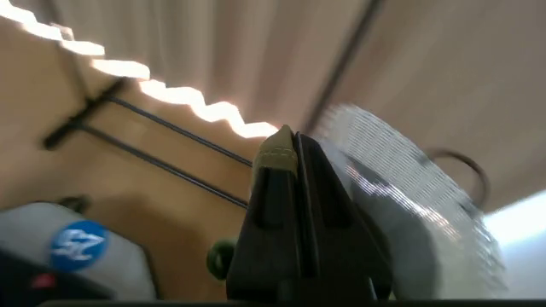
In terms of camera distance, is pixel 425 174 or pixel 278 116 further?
pixel 278 116

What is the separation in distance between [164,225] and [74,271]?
274 millimetres

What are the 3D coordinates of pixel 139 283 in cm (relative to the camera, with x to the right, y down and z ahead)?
(-27.8, 27.0, 58.0)

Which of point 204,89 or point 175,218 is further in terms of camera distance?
point 204,89

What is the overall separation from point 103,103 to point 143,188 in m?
0.354

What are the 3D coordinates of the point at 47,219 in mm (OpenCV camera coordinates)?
(-482, 138, 589)

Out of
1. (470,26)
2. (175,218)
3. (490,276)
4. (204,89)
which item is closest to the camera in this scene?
(490,276)

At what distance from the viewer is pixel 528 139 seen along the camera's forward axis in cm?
80.3

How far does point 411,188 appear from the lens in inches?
26.21

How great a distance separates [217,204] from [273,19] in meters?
0.566

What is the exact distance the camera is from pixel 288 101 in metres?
0.978

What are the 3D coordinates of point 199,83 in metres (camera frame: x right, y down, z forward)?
(-0.271, -0.266, 1.034)

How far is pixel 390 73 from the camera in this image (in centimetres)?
79.9

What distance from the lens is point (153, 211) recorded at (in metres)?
0.819

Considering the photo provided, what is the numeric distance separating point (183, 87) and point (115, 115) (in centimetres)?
26.5

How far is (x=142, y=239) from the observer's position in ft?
2.544

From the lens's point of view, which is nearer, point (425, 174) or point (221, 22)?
point (425, 174)

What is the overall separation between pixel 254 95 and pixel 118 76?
51.0 centimetres

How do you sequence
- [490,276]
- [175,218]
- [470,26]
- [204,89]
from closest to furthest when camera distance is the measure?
[490,276]
[470,26]
[175,218]
[204,89]

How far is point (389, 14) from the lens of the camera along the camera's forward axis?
2.193ft

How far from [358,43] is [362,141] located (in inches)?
10.45

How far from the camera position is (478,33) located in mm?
650

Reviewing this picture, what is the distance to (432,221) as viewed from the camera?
63.5cm
